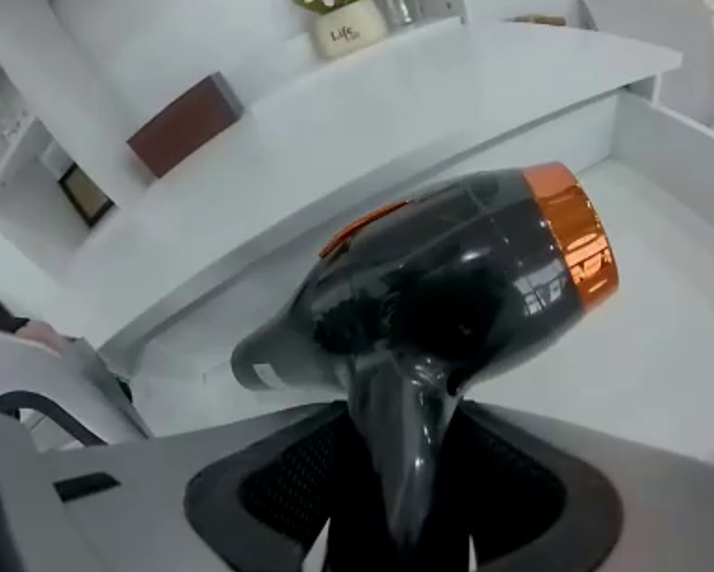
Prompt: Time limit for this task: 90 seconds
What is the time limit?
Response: 90 seconds

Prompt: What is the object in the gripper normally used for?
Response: It is used to dry hair by blowing warm air.

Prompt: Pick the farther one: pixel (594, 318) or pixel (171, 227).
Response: pixel (171, 227)

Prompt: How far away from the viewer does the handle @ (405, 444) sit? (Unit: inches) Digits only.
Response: 3.4

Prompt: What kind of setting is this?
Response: Indoors, at white furniture with shelves

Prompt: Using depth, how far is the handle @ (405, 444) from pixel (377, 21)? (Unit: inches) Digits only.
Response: 23.0

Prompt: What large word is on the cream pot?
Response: Life

